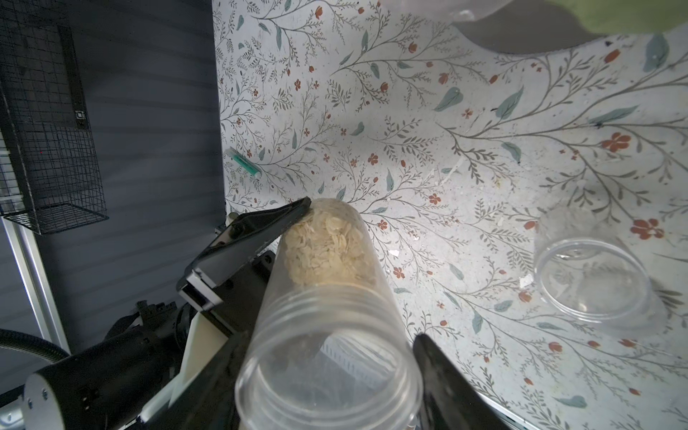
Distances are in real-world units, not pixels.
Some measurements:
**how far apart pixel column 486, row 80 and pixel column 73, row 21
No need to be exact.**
Approximately 69 centimetres.

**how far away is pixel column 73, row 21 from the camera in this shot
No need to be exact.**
Approximately 44 centimetres.

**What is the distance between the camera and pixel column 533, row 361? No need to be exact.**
Approximately 29 centimetres.

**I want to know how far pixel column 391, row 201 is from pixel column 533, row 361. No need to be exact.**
Approximately 25 centimetres.

